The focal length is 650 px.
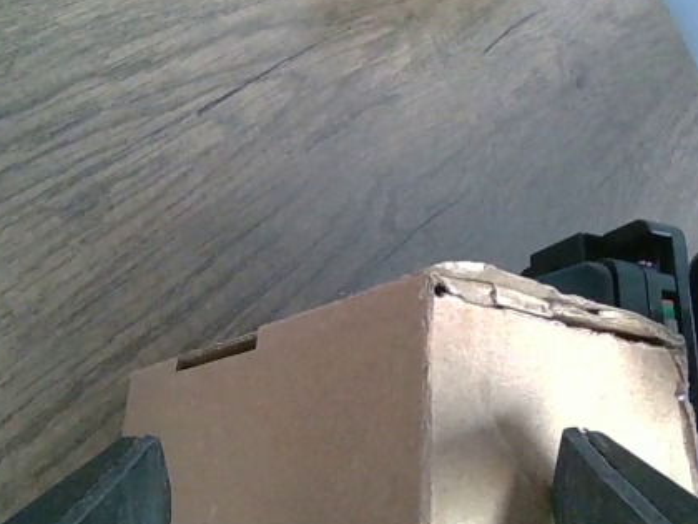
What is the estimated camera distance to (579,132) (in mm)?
424

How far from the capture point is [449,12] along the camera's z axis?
37.3 centimetres

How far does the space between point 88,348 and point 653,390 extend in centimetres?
18.9

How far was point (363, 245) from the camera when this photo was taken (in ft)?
1.02

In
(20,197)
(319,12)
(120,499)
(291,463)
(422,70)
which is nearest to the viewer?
(120,499)

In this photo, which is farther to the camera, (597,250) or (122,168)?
(122,168)

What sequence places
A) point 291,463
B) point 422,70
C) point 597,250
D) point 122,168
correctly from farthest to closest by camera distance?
1. point 422,70
2. point 122,168
3. point 597,250
4. point 291,463

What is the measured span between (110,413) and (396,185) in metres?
0.17

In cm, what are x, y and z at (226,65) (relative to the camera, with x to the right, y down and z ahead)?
(-5.4, -8.7, 28.6)

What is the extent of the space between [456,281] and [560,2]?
1.348 ft

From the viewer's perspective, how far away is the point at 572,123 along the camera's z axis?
420 millimetres

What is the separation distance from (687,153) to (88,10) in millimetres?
441

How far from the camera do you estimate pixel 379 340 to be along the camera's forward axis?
3.92 inches

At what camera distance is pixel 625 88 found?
465 mm

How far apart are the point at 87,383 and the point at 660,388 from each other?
0.19 metres

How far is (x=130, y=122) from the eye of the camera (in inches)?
10.12

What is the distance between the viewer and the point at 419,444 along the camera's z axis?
0.09m

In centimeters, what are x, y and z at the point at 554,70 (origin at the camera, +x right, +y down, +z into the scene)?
(13.5, -12.6, 42.0)

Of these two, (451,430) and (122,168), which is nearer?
(451,430)

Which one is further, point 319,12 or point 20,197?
point 319,12

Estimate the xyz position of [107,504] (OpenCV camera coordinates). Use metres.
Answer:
(-0.027, 0.027, 0.075)

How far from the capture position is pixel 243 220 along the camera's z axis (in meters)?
0.28

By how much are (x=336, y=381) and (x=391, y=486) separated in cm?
2.2
